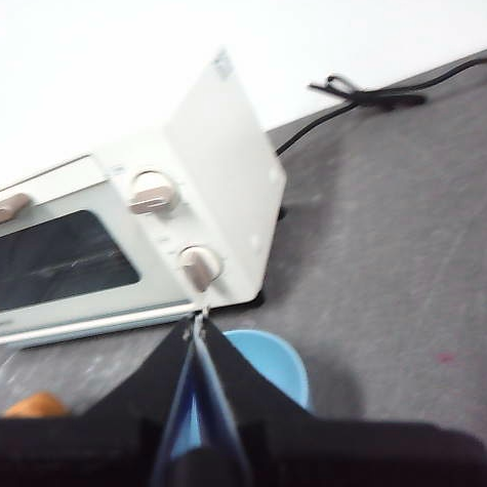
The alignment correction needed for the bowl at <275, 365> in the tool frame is 5.5 cm right and 12.2 cm down.
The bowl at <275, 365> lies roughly 20.0 cm from the fingertips.
